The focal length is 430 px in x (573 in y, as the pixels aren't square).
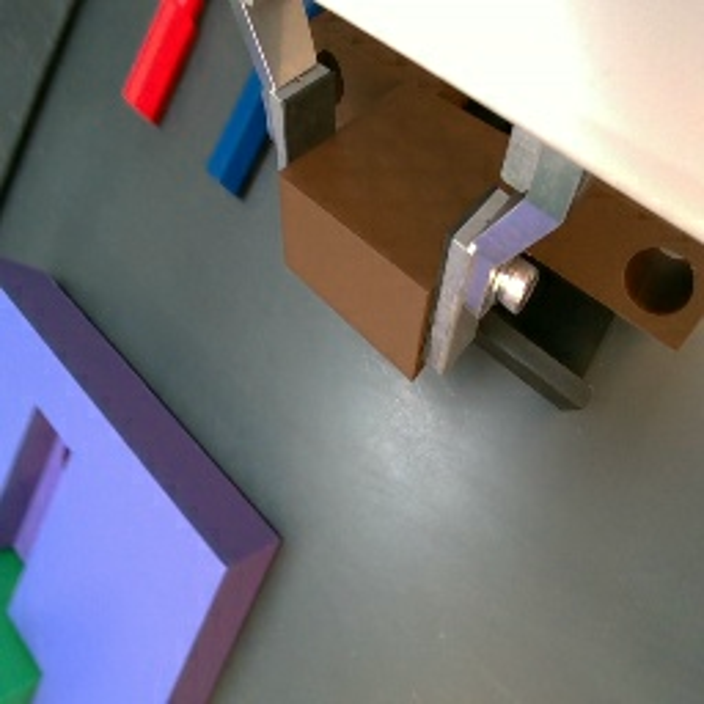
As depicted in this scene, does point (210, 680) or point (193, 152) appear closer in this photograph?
point (210, 680)

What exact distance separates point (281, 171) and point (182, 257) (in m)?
0.146

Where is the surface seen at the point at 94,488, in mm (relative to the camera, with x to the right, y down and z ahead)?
(-123, 49, 210)

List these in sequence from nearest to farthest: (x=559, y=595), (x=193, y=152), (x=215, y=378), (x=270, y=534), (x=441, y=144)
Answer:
(x=441, y=144), (x=559, y=595), (x=270, y=534), (x=215, y=378), (x=193, y=152)

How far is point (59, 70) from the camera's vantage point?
327mm

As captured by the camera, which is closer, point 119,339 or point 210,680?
point 210,680

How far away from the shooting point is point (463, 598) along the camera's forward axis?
200mm

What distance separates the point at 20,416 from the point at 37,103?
209mm

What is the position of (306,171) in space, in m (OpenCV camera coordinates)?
(-0.013, -0.048, 0.150)

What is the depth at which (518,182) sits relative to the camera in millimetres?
100

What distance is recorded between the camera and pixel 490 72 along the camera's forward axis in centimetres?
7.1

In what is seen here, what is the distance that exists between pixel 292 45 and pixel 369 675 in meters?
0.210

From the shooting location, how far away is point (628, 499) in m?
0.181

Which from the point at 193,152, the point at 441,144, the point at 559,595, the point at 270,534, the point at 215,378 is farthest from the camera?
the point at 193,152

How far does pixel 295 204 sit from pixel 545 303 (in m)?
0.117

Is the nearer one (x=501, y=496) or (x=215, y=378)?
(x=501, y=496)

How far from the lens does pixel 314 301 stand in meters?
0.239

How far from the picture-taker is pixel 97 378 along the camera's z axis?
0.237 m

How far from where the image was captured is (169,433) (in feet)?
0.788

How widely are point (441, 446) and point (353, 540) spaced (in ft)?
0.189

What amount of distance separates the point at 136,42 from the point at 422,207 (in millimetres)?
269

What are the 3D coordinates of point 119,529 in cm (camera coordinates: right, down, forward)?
(-10.7, 6.2, 20.3)

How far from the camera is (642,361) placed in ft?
0.603
